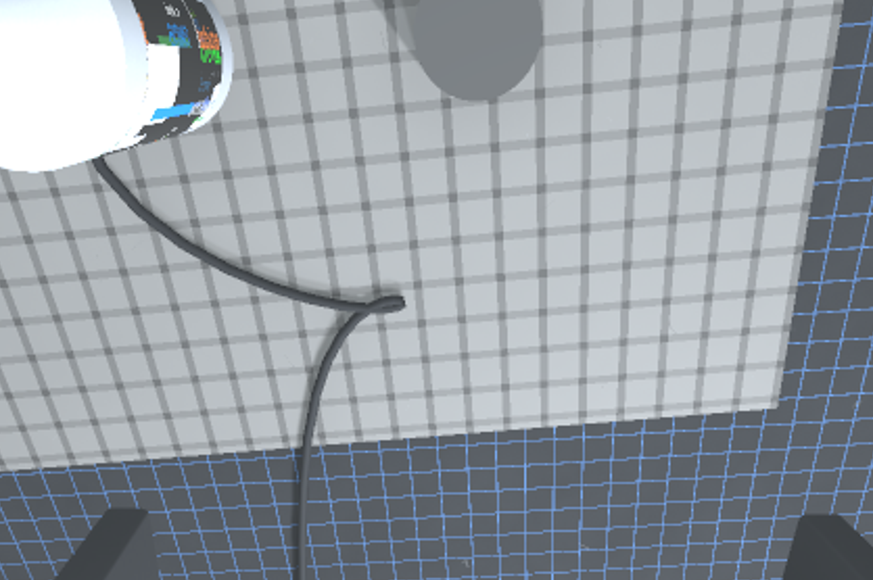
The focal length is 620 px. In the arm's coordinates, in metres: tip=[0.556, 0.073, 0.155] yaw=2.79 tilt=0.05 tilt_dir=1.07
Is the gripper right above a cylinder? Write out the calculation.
Cylinder: at (477, 28)
Spot straight below the gripper: (437, 239)
Offset right in the picture: about 0.011 m
Offset up in the picture: about 0.083 m
Picture right, in the arm's axes = (cos(yaw), sin(yaw)) = (cos(2.79), sin(2.79)) = (-0.939, 0.344)
Picture up, in the arm's axes = (-sin(yaw), cos(yaw)) = (-0.344, -0.939)
Move = offset right * picture right + offset up * picture up = 0.011 * (-0.939, 0.344) + 0.083 * (-0.344, -0.939) = (-0.039, -0.074) m
Goal = tip + move = (0.556, 0.073) + (-0.039, -0.074) = (0.517, -0.001) m
Distance to move = sqrt((-0.039)^2 + (-0.074)^2) = 0.084 m
Lined up (within 0.02 m)? 0.084 >= 0.02, so no
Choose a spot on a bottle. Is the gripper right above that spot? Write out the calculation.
Bottle: at (21, 38)
Spot straight below the gripper: (437, 239)
Offset right in the picture: about -0.098 m
Offset up in the picture: about 0.076 m
Picture right, in the arm's axes = (cos(yaw), sin(yaw)) = (cos(2.79), sin(2.79)) = (-0.939, 0.344)
Picture up, in the arm's axes = (-sin(yaw), cos(yaw)) = (-0.344, -0.939)
Move = offset right * picture right + offset up * picture up = -0.098 * (-0.939, 0.344) + 0.076 * (-0.344, -0.939) = (0.066, -0.105) m
Goal = tip + move = (0.556, 0.073) + (0.066, -0.105) = (0.622, -0.032) m
Distance to move = sqrt(0.066^2 + (-0.105)^2) = 0.124 m
Lined up (within 0.02 m)? 0.124 >= 0.02, so no
